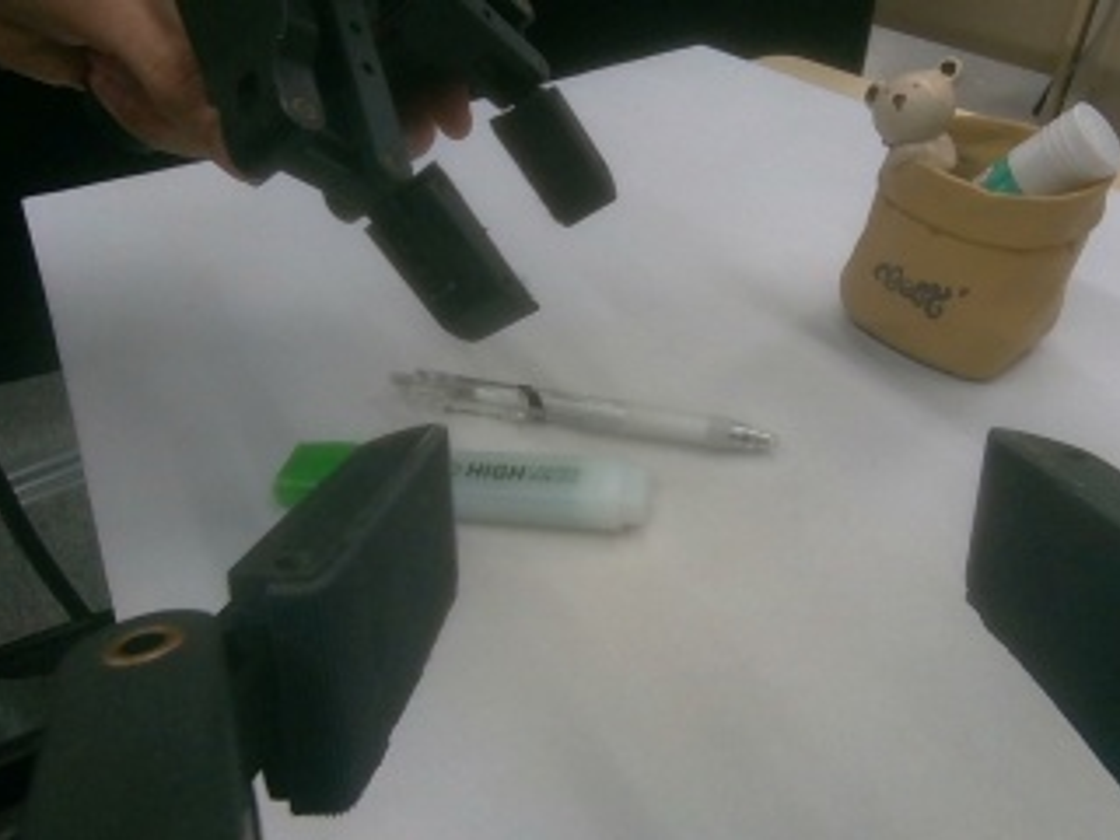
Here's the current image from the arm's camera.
Question: Hey, how wide's the white-capped tube? (in cm)
Answer: Probably around 2 centimetres.

Question: Quick one: depth of the pouch? (in cm)
Answer: About 27 centimetres from the camera.

